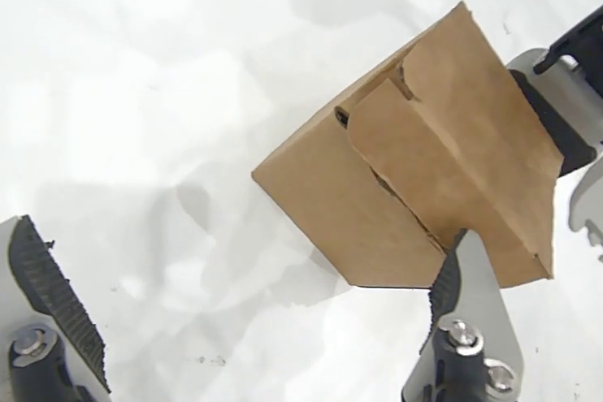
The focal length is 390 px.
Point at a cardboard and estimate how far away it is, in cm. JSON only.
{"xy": [435, 146], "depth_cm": 11.4}
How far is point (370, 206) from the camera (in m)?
0.150
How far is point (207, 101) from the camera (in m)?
0.190
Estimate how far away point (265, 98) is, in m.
0.203
